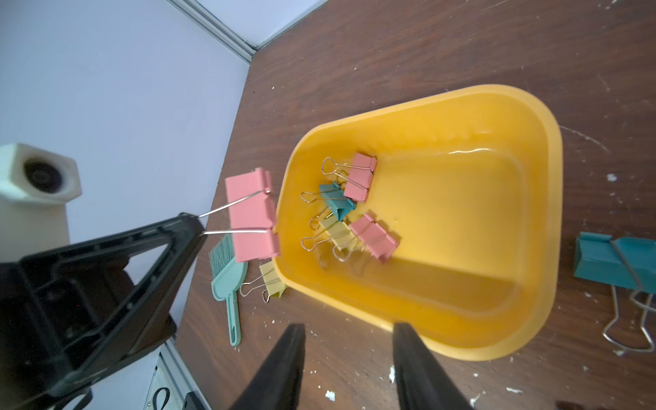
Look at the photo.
What is the separation between the fingertips and the storage box located at (554, 213), in cm? Number only.
=> 12.6
